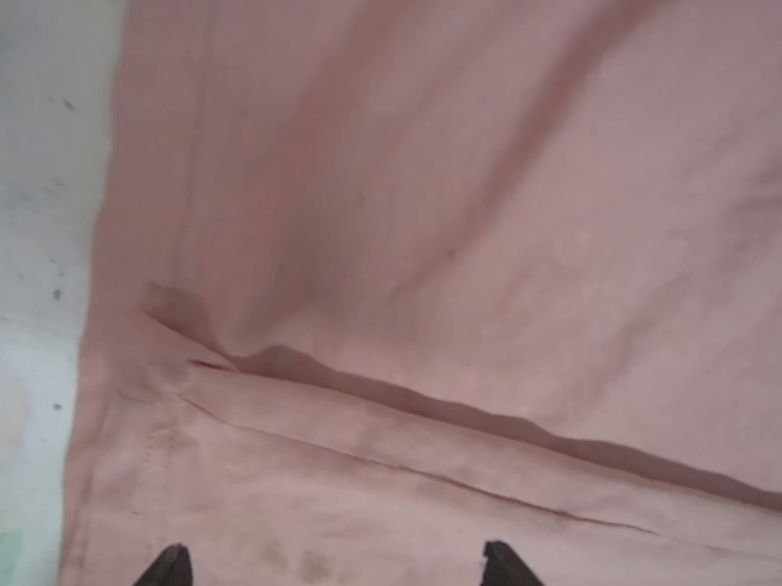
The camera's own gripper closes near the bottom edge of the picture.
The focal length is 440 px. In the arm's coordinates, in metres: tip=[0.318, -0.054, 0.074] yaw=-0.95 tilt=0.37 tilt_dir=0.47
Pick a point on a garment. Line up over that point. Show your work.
Garment: at (541, 270)
Going straight down, the gripper lands at: (324, 460)
Offset right in the picture ~ 0.074 m
Offset up in the picture ~ 0.060 m
Picture right, in the arm's axes = (cos(yaw), sin(yaw)) = (cos(-0.95), sin(-0.95)) = (0.582, -0.813)
Picture up, in the arm's axes = (-sin(yaw), cos(yaw)) = (0.813, 0.582)
Move = offset right * picture right + offset up * picture up = 0.074 * (0.582, -0.813) + 0.060 * (0.813, 0.582) = (0.092, -0.025) m
Goal = tip + move = (0.318, -0.054) + (0.092, -0.025) = (0.410, -0.079) m
Distance to move = sqrt(0.092**2 + (-0.025)**2) = 0.095 m
Already lined up (within 0.02 m)? 0.095 >= 0.02, so no
